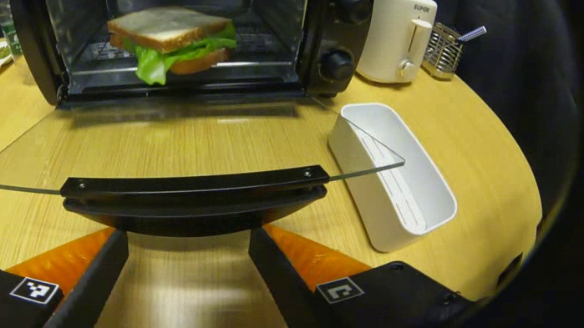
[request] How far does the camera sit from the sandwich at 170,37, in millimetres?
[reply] 192
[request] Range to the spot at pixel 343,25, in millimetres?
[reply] 226
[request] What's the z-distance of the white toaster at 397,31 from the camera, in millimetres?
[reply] 299
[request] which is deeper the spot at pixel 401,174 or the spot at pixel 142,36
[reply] spot at pixel 401,174
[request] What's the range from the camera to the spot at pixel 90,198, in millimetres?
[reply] 91
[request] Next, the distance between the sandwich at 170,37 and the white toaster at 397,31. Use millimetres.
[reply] 288
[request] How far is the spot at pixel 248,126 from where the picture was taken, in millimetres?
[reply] 268
